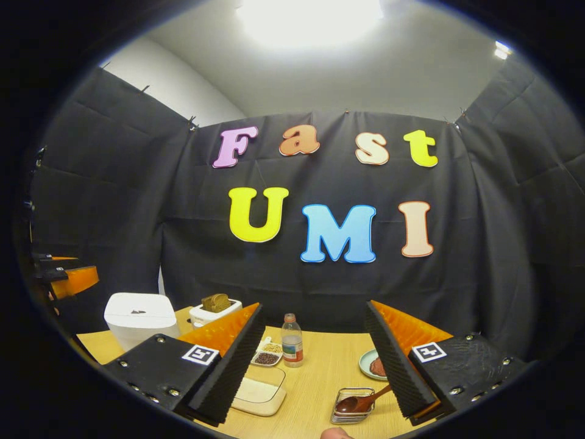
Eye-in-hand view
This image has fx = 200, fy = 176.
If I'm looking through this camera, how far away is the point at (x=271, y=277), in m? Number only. 0.930
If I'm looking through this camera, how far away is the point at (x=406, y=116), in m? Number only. 0.975
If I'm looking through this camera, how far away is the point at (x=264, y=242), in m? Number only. 0.973
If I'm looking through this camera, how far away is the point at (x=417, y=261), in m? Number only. 0.755
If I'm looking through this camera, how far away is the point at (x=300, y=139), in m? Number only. 1.050
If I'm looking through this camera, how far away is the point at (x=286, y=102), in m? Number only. 2.226
